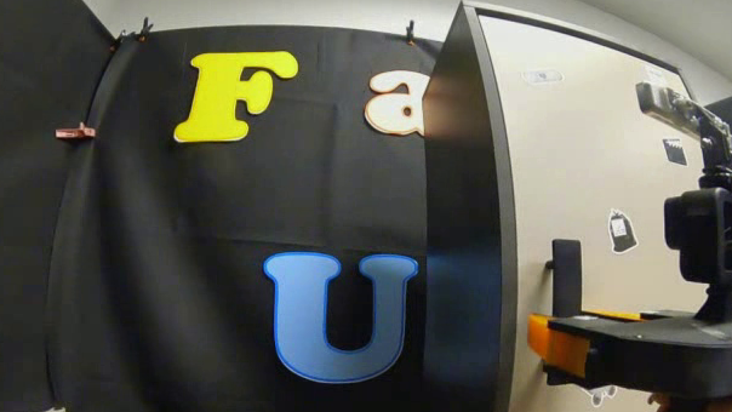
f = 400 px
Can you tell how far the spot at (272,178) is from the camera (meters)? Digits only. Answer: 0.823
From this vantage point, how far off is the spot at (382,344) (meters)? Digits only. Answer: 0.733
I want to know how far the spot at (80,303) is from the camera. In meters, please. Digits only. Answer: 0.621
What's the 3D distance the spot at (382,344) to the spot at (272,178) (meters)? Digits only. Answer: 0.462
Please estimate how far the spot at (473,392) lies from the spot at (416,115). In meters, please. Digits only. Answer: 0.772
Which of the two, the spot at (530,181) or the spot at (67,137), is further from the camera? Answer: spot at (67,137)
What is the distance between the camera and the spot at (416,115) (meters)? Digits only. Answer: 0.967
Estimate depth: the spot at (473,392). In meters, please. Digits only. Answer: 0.372
